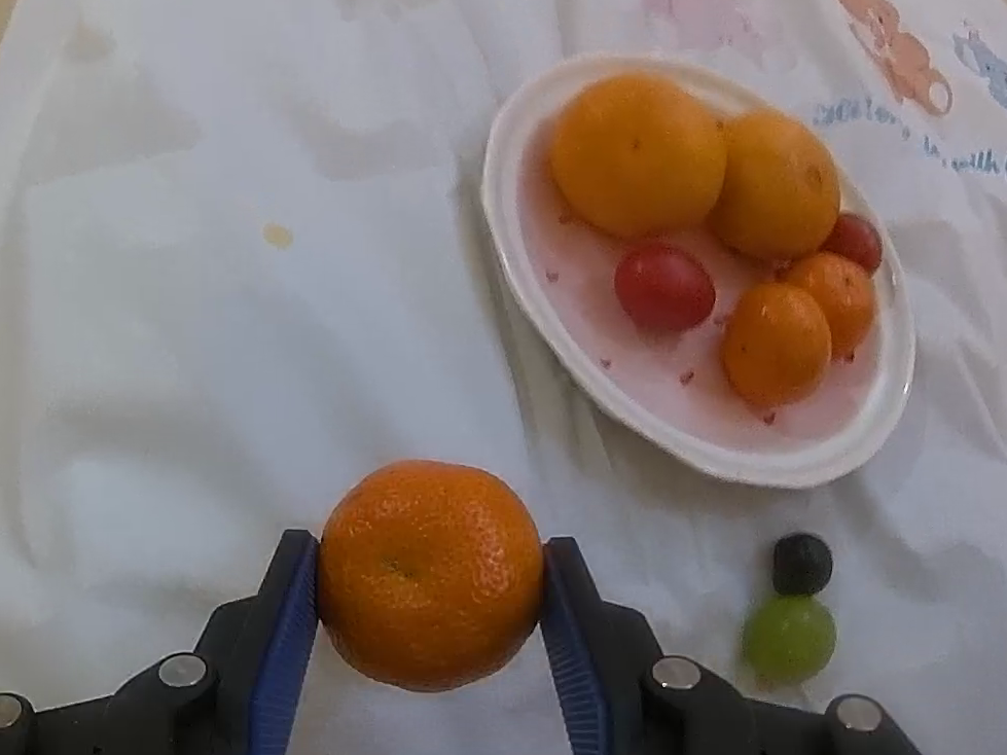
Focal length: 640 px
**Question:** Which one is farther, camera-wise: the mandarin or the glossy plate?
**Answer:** glossy plate

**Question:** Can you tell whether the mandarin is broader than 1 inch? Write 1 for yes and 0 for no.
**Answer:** 1

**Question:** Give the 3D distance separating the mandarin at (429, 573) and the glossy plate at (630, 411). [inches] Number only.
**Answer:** 4

